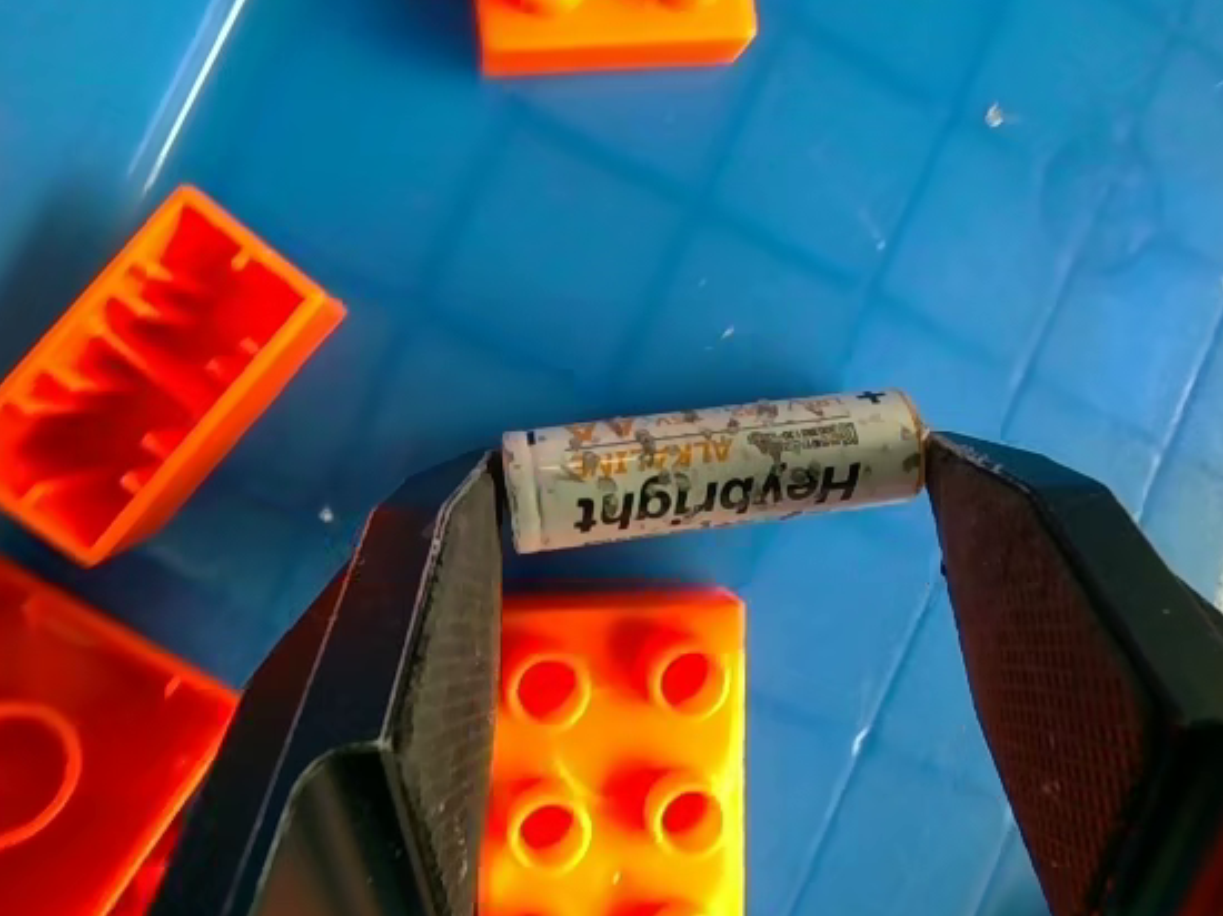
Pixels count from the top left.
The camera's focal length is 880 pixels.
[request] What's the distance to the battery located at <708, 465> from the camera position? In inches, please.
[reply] Close to 4.0 inches.
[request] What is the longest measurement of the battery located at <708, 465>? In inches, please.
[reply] It's 2.0 inches long.
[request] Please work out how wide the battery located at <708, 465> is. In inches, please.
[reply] Roughly 0.5 inches.
